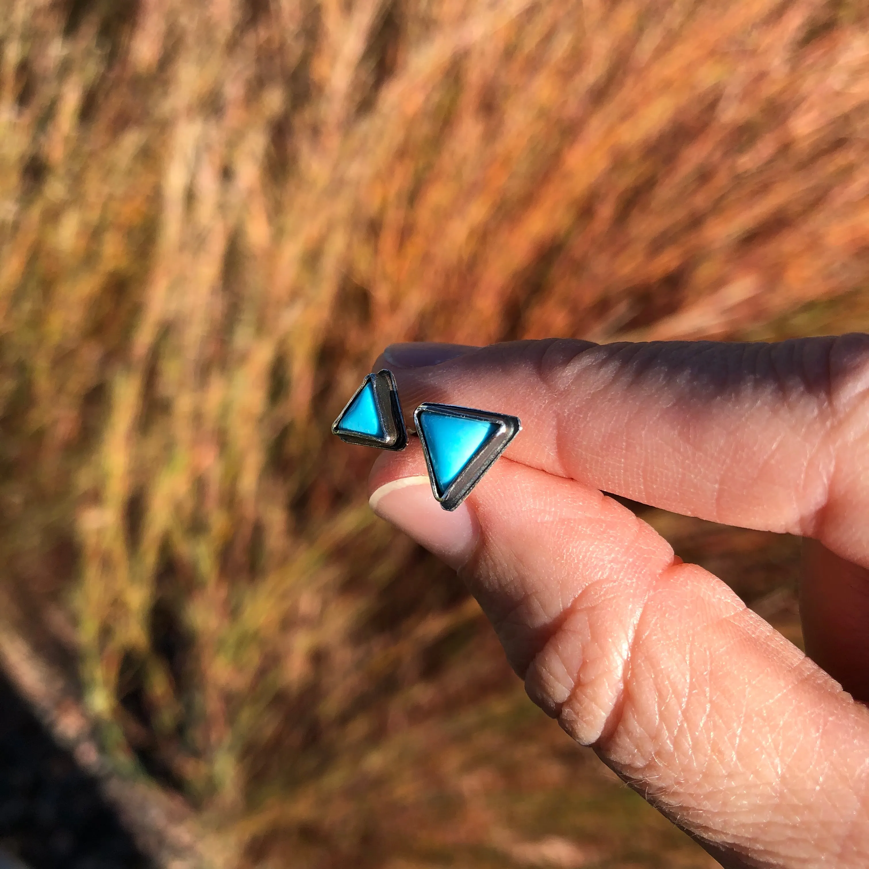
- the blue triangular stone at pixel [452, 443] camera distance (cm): 8.6
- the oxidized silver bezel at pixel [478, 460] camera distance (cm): 8.4
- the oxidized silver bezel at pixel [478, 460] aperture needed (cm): 1.0
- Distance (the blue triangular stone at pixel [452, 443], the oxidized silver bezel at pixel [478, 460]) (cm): 0.3
